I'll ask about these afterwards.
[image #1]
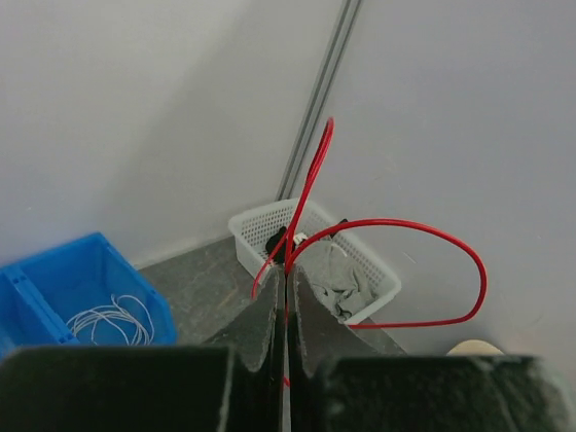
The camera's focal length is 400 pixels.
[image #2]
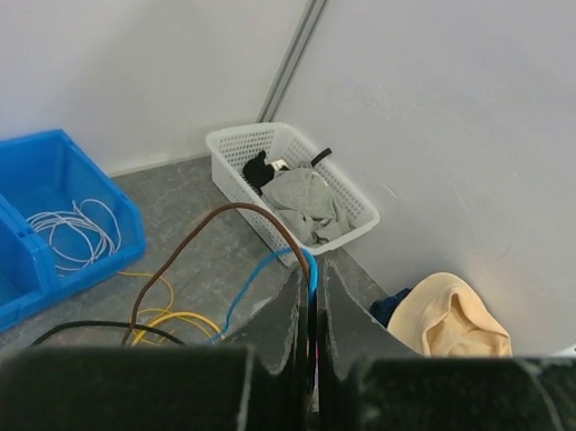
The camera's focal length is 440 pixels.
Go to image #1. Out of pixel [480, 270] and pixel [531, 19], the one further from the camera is pixel [480, 270].
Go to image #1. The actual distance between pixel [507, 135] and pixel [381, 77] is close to 27.0 centimeters.
